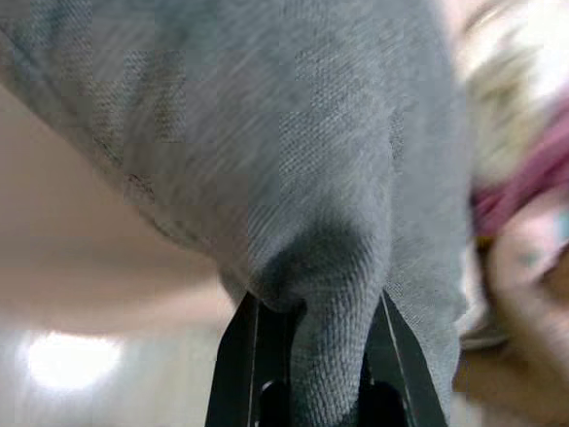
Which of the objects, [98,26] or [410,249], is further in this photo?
[410,249]

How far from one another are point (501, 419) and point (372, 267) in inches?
42.71

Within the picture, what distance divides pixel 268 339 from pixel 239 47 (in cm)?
5.1

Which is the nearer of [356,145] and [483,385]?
[356,145]

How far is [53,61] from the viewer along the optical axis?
0.252 ft

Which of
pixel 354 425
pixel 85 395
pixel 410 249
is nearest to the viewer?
pixel 354 425

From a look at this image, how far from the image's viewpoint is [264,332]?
0.225 feet

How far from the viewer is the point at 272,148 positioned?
0.069 meters

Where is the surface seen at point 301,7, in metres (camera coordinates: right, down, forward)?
(0.003, -0.035, 0.068)

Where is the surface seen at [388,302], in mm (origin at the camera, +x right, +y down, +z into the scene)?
(20, 17, 74)

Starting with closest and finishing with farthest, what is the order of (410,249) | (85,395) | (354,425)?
(354,425) → (410,249) → (85,395)

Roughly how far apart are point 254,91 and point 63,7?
0.126 feet

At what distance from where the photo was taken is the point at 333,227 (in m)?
0.065

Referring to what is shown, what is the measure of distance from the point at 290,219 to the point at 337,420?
0.107 feet

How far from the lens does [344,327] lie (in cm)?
6.3

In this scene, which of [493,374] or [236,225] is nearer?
[236,225]

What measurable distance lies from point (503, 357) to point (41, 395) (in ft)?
2.906

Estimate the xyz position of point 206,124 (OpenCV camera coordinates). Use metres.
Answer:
(-0.014, -0.016, 0.070)

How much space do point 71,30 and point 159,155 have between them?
2.8 centimetres

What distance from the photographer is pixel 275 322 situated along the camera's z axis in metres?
0.070

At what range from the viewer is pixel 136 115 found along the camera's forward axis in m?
0.076

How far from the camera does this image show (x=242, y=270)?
7.3 centimetres

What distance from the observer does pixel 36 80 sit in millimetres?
80
